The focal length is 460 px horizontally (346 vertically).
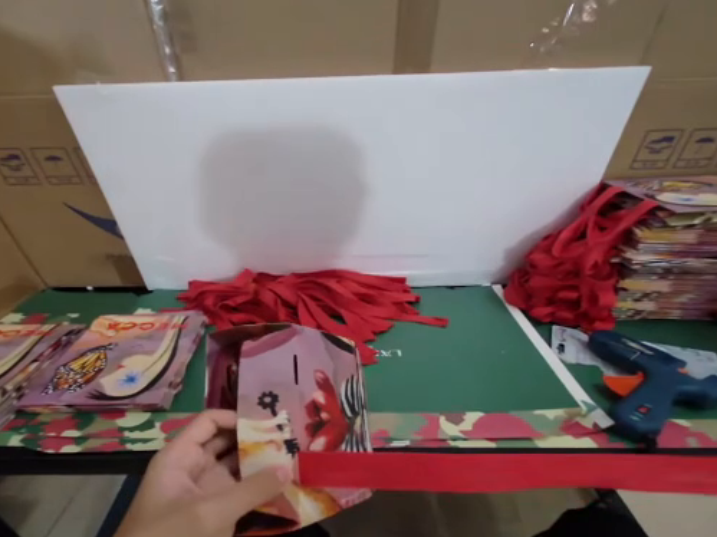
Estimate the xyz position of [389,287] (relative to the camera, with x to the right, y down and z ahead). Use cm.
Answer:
(5.1, 4.5, 79.7)

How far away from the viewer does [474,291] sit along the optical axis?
855 millimetres

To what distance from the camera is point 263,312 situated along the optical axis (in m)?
0.709

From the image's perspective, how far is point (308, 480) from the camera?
0.265m

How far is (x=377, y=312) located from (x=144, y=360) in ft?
1.139

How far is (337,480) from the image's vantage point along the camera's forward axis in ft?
0.864

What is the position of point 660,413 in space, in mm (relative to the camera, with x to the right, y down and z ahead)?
(316, 204, 500)

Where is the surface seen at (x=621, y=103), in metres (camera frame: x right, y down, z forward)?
(0.341, -0.285, 0.635)

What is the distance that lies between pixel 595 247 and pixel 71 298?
34.72 inches

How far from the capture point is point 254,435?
282 mm

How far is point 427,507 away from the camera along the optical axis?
1.051 metres

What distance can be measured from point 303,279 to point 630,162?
1.807 feet

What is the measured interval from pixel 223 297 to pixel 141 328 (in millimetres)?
140

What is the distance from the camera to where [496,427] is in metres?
0.501

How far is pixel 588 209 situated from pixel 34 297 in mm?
958

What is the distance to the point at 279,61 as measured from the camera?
585 millimetres

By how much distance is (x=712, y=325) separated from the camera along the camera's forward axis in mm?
749

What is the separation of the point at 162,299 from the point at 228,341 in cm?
53.8
